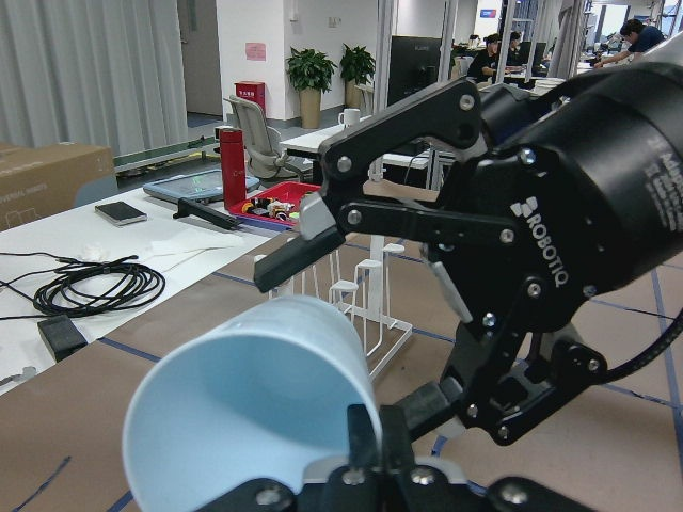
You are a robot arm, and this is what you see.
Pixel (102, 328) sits 0.844 meters from the camera.
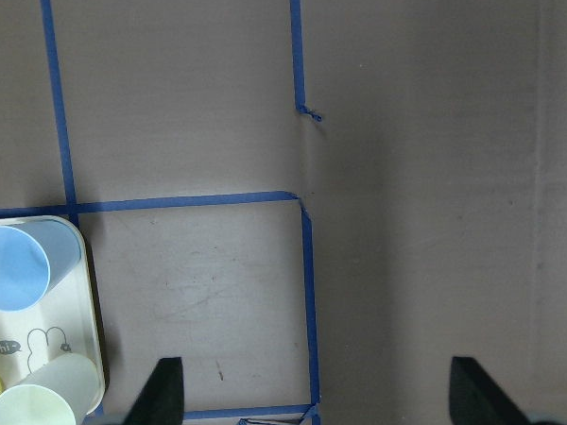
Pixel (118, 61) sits 0.430 meters from the camera.
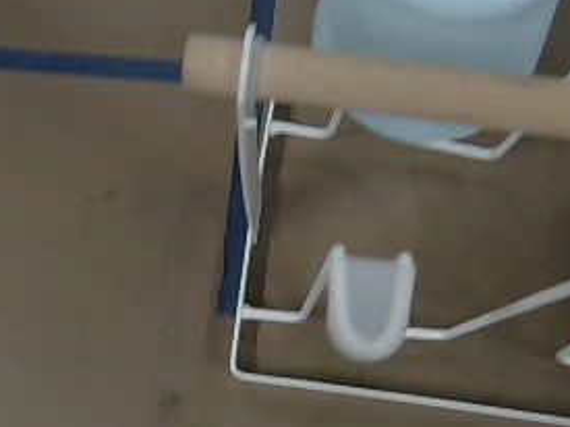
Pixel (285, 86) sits 0.225 meters from the camera.
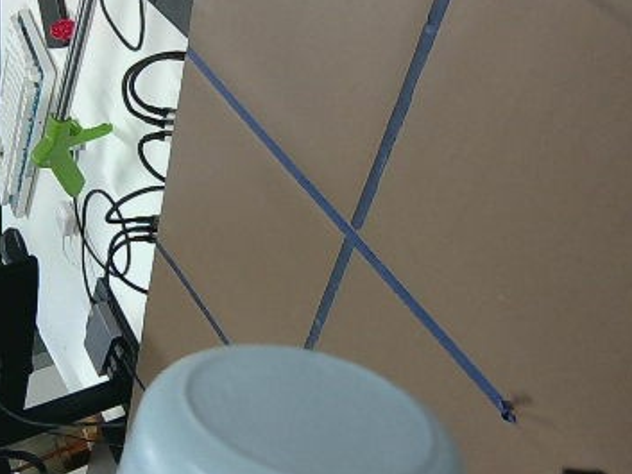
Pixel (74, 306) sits 1.397 meters from the camera.
